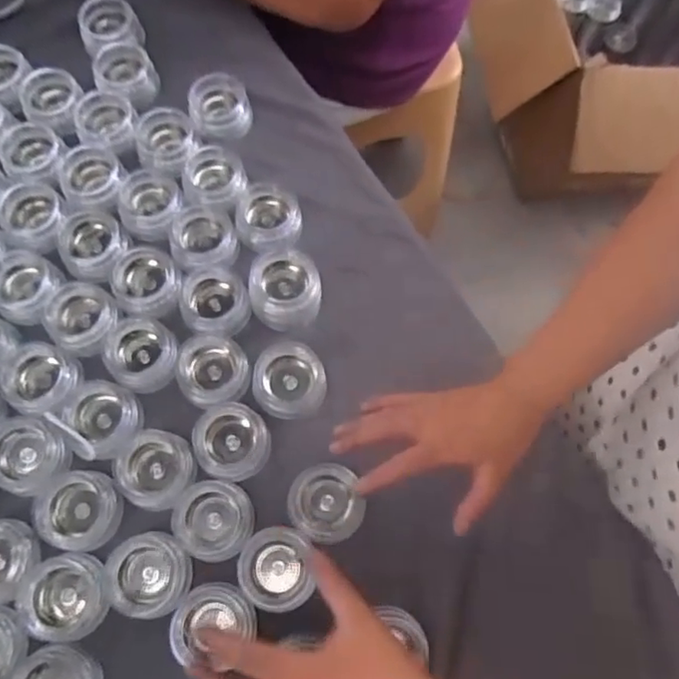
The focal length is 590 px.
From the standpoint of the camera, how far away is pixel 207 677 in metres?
0.363

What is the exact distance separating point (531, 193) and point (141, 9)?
0.918 meters

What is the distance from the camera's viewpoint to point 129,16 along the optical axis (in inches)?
25.97

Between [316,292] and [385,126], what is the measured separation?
21.70 inches

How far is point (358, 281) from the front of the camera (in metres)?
0.563

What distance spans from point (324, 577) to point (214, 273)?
29.2 cm

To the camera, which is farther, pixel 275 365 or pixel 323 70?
pixel 323 70

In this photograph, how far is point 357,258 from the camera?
570mm

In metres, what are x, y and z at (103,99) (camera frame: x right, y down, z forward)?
(-0.242, -0.246, 0.610)

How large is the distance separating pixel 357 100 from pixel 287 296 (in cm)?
44.2

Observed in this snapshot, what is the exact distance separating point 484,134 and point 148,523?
106.8 centimetres

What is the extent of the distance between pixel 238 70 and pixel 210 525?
1.535 feet

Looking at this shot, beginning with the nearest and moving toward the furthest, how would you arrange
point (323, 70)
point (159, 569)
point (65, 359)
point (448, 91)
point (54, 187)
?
point (159, 569), point (65, 359), point (54, 187), point (323, 70), point (448, 91)

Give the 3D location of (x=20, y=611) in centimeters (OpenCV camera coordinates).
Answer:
(-24.7, 21.0, 44.5)

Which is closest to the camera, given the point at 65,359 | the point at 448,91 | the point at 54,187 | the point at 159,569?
the point at 159,569

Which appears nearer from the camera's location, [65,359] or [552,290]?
[65,359]

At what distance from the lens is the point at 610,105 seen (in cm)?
108.8

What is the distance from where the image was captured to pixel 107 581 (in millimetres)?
451

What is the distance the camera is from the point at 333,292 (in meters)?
0.557

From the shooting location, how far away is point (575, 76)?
1.089 metres

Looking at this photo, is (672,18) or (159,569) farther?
(672,18)

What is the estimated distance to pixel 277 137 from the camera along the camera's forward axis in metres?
0.623

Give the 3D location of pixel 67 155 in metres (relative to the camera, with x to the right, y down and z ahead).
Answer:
(-0.269, -0.182, 0.587)
